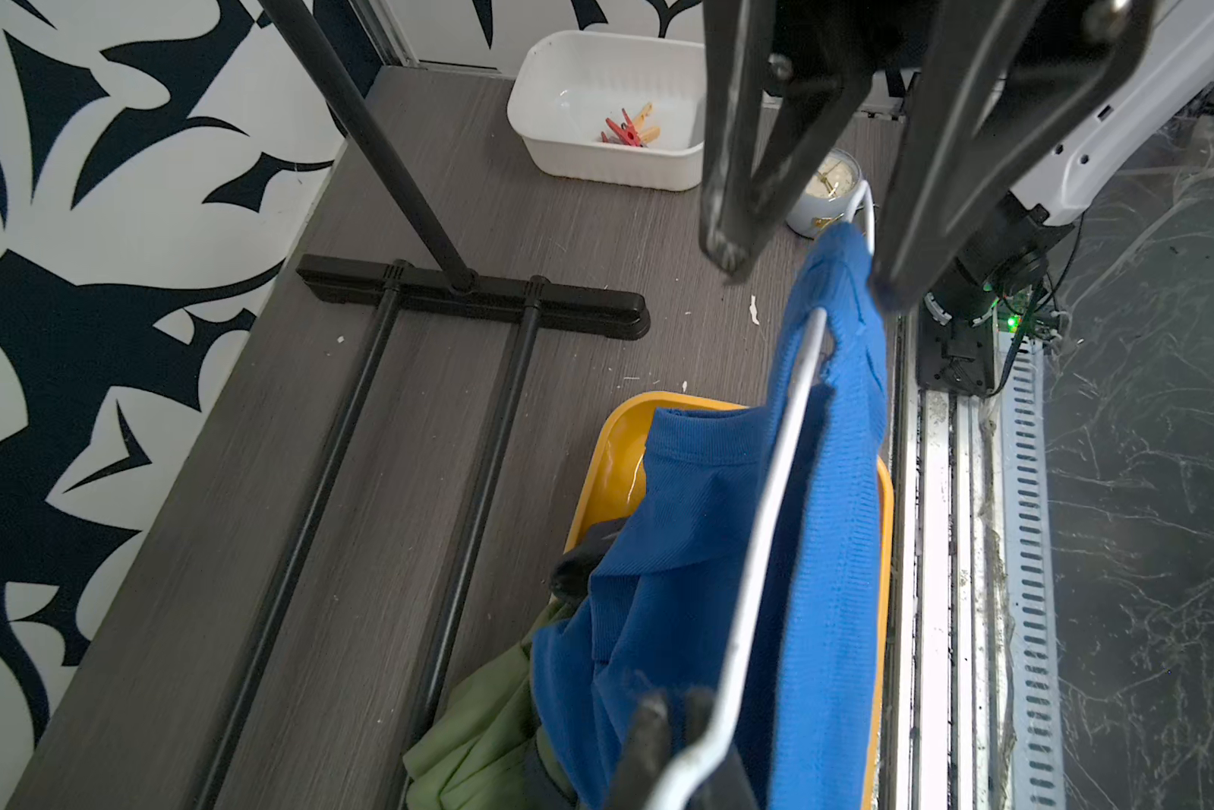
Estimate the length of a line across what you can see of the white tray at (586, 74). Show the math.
Physical size: about 18.0 cm
Edge pixels: (600, 181), (615, 34)
Size in pixels = sqrt((615 - 600)^2 + (181 - 34)^2) = 148 px
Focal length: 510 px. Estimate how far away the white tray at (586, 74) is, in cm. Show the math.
Depth = focal length * physical size / size in pixels = 510 * 18.0 / 148 = 62.0 cm
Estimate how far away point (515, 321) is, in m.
0.546
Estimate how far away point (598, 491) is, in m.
0.435
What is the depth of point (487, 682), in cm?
36.7
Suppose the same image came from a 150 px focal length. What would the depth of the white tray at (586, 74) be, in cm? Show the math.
Depth = focal length * physical size / size in pixels = 150 * 18.0 / 148 = 18.2 cm
